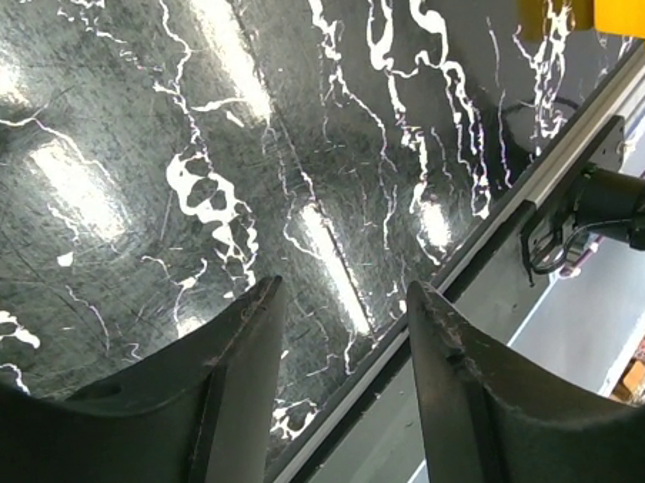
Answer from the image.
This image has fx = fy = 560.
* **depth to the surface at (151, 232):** 24 centimetres.
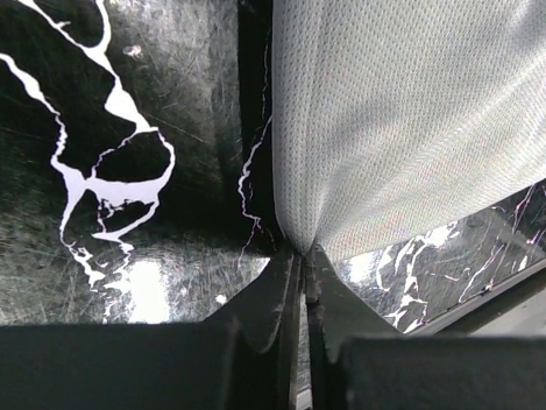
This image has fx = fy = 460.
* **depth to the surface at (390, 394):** 3 centimetres.
